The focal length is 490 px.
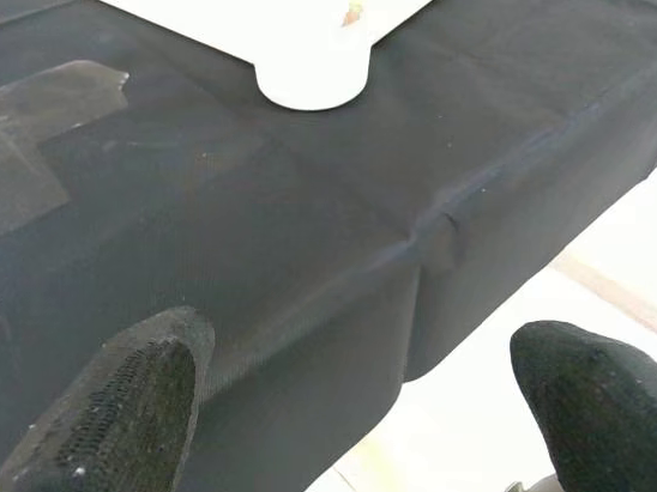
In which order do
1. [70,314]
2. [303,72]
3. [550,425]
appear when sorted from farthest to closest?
[303,72], [70,314], [550,425]

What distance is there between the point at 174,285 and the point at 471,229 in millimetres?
136

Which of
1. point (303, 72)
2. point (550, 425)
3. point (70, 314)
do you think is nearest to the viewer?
point (550, 425)

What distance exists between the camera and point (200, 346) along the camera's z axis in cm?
9.2

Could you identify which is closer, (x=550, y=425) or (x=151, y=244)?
(x=550, y=425)

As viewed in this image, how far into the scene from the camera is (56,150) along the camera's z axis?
24.3 cm

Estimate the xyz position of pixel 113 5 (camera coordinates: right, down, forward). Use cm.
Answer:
(-14.7, -16.4, 33.3)

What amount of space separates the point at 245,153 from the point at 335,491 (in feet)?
2.124

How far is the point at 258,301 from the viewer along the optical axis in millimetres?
191

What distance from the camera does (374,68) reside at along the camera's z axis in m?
0.281

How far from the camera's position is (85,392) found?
0.067 metres

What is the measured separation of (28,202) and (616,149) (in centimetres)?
32.4

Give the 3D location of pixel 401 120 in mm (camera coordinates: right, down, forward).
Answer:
(38, -66, 255)

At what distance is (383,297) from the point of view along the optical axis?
20.7 cm

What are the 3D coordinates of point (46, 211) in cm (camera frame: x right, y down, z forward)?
(-12.7, -1.6, 21.7)

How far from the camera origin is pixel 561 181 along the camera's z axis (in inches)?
10.38

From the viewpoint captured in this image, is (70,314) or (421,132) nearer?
(70,314)

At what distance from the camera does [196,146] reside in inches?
9.53

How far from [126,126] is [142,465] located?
0.224 m

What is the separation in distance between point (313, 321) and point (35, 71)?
0.235 m

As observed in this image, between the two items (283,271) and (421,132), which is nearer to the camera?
(283,271)

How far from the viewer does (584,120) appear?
26.1 centimetres

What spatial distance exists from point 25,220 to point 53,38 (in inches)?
6.23
